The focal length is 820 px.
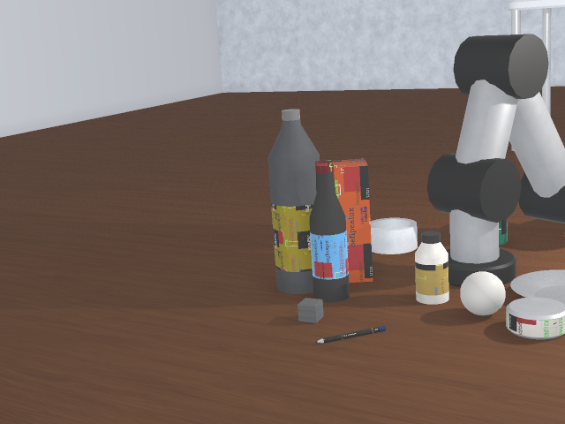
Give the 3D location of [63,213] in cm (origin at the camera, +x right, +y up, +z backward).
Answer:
(-58.3, -0.4, -216.3)

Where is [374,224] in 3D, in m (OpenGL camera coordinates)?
(0.186, -0.026, -1.663)

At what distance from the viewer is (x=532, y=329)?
115.5cm

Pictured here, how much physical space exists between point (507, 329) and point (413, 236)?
0.44 m

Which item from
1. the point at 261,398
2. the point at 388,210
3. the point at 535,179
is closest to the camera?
the point at 261,398

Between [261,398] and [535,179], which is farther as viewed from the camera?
[535,179]

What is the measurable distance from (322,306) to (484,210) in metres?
0.31

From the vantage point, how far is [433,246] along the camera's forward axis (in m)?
1.31

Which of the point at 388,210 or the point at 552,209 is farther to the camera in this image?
the point at 388,210

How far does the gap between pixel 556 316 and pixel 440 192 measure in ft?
1.07

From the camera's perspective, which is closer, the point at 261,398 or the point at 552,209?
the point at 261,398

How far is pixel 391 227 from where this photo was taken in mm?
1681

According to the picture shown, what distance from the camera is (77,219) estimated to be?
6.825ft

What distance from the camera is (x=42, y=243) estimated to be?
6.124 ft

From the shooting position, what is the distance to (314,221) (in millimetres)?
1337

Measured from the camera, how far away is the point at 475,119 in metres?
1.38

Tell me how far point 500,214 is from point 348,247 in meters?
0.26

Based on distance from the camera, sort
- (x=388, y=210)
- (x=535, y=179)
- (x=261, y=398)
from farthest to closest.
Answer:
(x=388, y=210) > (x=535, y=179) > (x=261, y=398)

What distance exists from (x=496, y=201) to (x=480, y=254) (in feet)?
0.32

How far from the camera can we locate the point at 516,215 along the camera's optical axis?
183.3 centimetres

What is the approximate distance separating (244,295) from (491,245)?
42.8 cm

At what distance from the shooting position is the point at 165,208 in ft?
7.03

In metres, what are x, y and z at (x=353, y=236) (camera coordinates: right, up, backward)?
(0.123, -0.042, -1.430)
